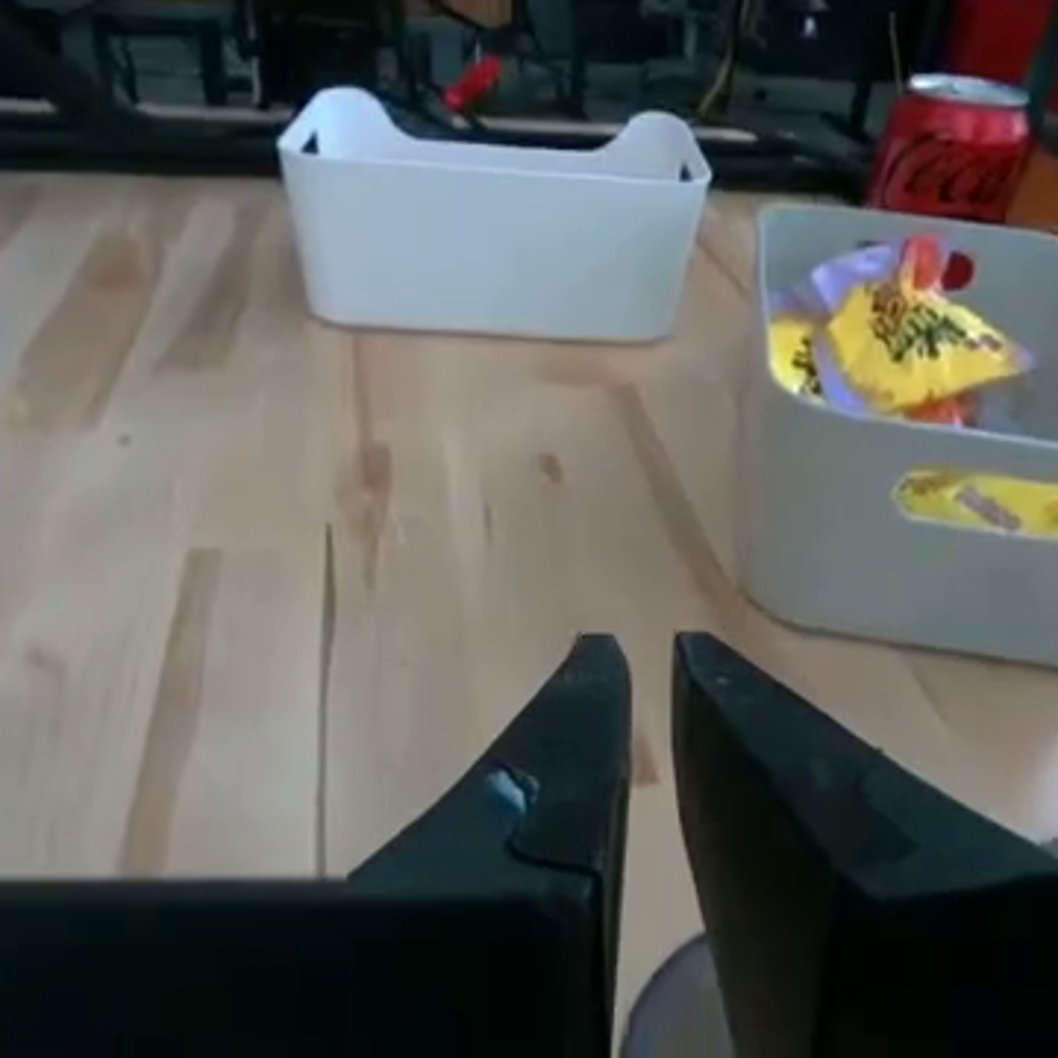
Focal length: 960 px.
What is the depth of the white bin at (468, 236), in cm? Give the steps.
True span ≈ 17.7 cm
Edges: (293, 203), (695, 231)
Span in pixels = √((695 − 293)² + (231 − 203)²) = 403 px
Distance = focal length × true span / span in pixels = 960 × 17.7 / 403 = 42.2 cm
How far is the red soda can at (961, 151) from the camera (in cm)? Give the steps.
True span ≈ 6.3 cm
Edges: (885, 132), (1021, 166)
Span in pixels = √((1021 − 885)² + (166 − 132)²) = 140 px
Distance = focal length × true span / span in pixels = 960 × 6.3 / 140 = 43.2 cm
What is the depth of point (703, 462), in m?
0.38
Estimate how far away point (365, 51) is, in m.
0.61
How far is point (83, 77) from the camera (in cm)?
59.7
